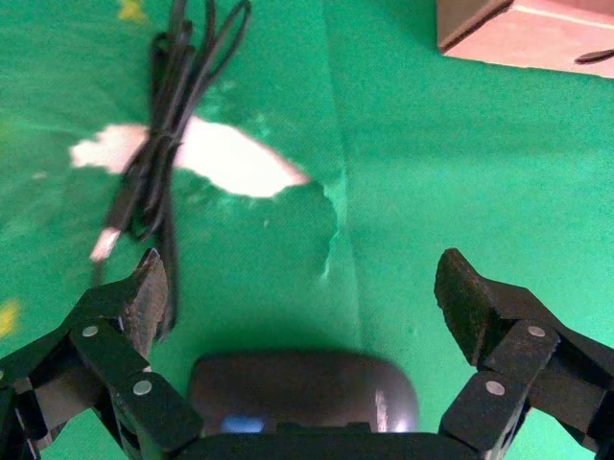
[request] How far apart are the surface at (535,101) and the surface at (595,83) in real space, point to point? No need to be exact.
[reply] About 0.05 m
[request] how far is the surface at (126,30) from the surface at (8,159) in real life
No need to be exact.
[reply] About 0.09 m
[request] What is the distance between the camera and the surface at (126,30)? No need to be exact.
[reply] About 0.21 m
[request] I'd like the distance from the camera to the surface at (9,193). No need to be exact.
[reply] About 0.19 m
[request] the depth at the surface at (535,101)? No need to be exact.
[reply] About 0.28 m
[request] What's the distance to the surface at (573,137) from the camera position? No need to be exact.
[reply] About 0.29 m
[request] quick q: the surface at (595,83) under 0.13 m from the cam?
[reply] No
